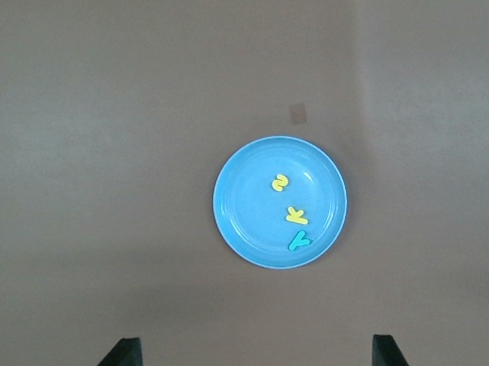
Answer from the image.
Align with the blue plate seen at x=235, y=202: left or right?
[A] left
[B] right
A
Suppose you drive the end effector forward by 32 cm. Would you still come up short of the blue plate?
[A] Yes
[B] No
A
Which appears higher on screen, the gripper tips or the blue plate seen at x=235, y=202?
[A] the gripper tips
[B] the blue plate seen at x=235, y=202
B
